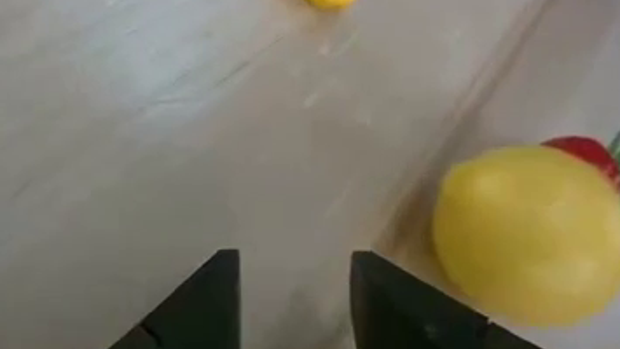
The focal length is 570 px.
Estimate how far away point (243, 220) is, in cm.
12.6
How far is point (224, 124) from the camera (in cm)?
13.0
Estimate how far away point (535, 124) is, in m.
0.201
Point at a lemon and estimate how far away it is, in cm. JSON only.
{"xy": [531, 220], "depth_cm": 12.6}
